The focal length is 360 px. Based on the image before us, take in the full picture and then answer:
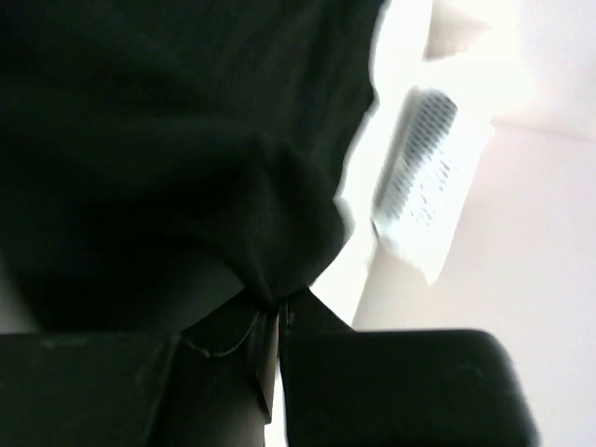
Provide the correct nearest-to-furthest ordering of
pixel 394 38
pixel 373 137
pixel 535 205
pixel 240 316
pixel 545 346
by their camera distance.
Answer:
pixel 240 316
pixel 394 38
pixel 373 137
pixel 545 346
pixel 535 205

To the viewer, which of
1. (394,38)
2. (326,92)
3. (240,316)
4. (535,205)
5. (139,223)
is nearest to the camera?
(240,316)

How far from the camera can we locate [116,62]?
92 millimetres

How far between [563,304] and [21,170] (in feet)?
2.531

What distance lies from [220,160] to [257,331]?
7.8cm

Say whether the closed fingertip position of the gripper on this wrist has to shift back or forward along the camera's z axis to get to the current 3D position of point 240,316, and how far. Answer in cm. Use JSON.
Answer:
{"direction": "back", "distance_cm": 6.2}

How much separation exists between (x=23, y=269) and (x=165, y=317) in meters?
0.055

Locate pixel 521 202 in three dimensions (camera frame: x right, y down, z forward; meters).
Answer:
(0.432, -0.049, 0.676)

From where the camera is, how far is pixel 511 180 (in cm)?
69.0

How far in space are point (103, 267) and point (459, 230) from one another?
0.706 meters

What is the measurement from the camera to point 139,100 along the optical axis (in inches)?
4.01

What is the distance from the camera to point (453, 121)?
19.97 inches

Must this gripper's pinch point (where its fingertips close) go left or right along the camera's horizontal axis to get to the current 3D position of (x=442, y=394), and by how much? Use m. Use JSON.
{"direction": "right", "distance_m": 0.017}

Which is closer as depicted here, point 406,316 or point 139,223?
point 139,223

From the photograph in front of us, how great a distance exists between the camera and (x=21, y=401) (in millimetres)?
30

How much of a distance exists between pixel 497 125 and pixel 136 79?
0.784 metres

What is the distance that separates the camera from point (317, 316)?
0.087m

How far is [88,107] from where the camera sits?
0.291 feet

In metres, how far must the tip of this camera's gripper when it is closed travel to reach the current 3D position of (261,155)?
0.050

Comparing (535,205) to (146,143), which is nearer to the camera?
(146,143)

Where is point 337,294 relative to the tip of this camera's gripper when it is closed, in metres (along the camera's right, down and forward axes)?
(0.063, 0.066, 0.306)

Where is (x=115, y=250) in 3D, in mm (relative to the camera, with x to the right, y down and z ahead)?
(-52, 7, 107)

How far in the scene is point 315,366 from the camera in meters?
0.032

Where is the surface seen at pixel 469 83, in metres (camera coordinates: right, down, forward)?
(0.257, -0.209, 0.517)

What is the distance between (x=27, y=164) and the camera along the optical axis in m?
0.080

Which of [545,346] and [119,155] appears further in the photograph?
[545,346]

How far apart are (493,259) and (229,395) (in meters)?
0.726
